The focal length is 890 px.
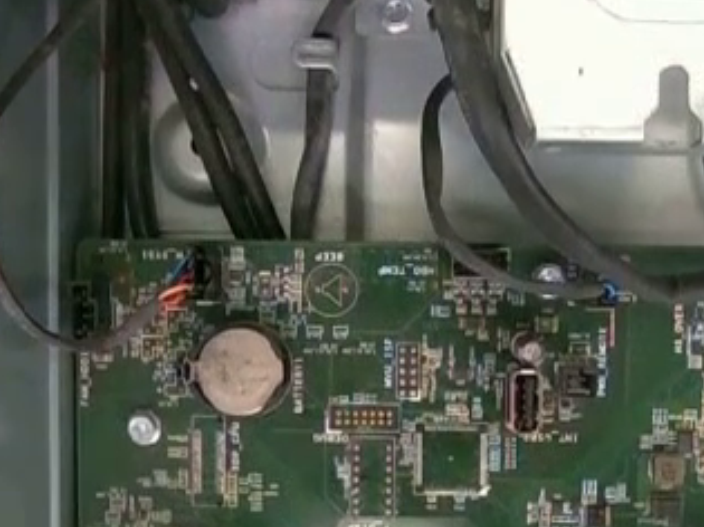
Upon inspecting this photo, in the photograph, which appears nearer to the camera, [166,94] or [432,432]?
[432,432]

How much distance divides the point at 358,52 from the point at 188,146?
4.8 centimetres

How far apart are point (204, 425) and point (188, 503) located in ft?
0.062

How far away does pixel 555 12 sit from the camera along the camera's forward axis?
124mm

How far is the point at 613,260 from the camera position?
0.546 ft

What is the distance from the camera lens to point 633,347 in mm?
201

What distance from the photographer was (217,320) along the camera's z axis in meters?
0.212

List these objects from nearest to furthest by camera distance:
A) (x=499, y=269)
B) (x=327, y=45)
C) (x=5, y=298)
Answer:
(x=5, y=298) → (x=499, y=269) → (x=327, y=45)

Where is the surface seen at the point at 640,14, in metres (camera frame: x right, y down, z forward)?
(0.040, -0.035, 0.124)

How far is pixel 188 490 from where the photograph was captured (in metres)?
0.211

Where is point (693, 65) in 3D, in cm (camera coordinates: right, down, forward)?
(4.8, -2.8, 12.2)

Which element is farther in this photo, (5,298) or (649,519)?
(649,519)

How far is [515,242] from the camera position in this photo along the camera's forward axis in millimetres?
208

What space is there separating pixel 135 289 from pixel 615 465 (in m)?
0.120

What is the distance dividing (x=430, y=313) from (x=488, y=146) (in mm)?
72

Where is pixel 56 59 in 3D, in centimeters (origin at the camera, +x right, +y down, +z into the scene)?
(-6.5, -4.5, 20.9)

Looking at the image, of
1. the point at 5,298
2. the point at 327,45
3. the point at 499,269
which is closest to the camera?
the point at 5,298

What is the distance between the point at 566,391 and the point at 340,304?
5.6 cm

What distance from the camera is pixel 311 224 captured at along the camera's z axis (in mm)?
223

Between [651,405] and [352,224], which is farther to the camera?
[352,224]

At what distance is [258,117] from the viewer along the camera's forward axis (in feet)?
0.753

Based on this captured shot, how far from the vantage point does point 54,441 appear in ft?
0.683

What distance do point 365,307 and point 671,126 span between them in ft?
0.326
